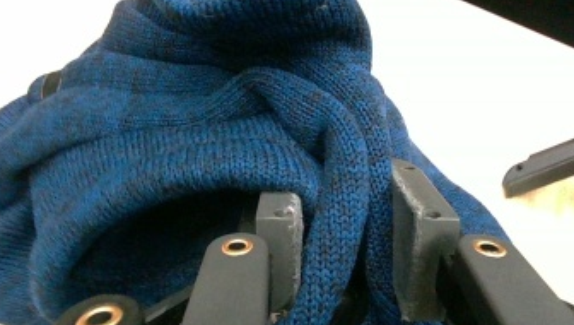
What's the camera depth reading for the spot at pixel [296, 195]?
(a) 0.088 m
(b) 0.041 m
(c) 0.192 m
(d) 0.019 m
(a) 0.088 m
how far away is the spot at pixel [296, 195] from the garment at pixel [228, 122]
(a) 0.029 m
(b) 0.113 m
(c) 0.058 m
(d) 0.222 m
(a) 0.029 m
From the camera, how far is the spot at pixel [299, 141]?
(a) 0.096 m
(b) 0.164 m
(a) 0.096 m
